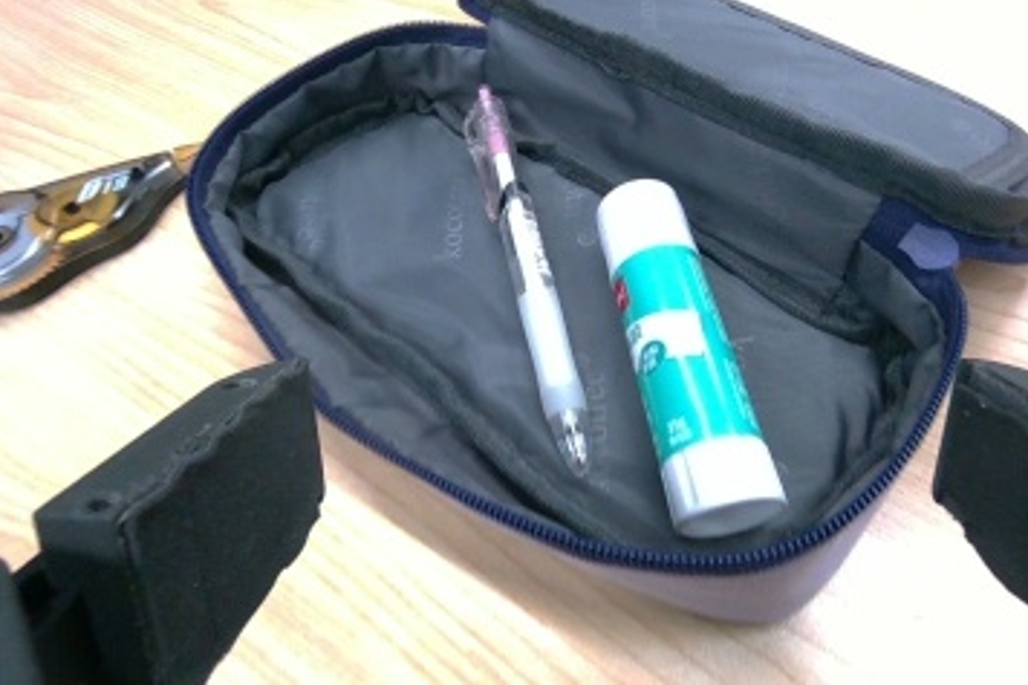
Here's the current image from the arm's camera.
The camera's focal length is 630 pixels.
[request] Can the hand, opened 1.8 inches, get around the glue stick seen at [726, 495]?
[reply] Yes
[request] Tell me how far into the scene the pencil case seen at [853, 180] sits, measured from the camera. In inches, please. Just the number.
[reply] 6.1
